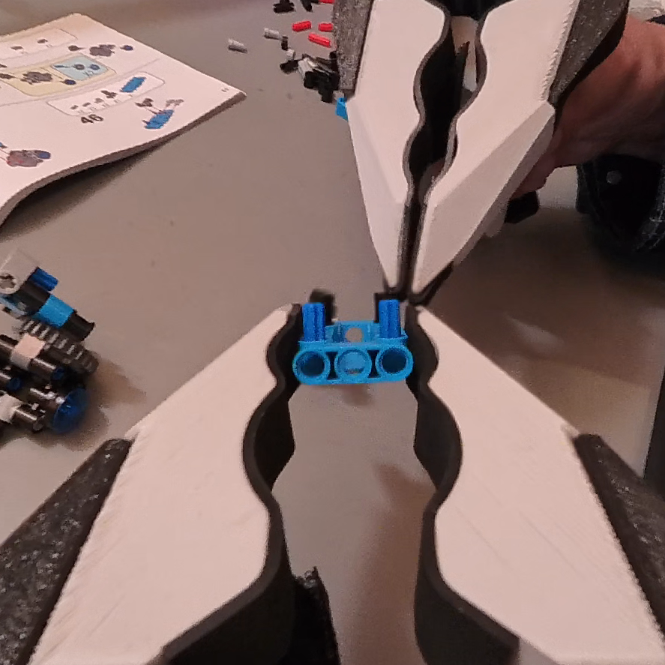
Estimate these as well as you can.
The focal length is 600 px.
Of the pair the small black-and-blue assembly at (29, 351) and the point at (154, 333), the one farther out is the point at (154, 333).
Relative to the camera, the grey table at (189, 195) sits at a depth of 11.9 inches.
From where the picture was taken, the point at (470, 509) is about 3.1 inches away.
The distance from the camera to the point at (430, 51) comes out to 7.2 inches.
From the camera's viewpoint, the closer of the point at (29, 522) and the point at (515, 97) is the point at (29, 522).
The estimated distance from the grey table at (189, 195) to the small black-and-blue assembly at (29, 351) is 5.1 inches.
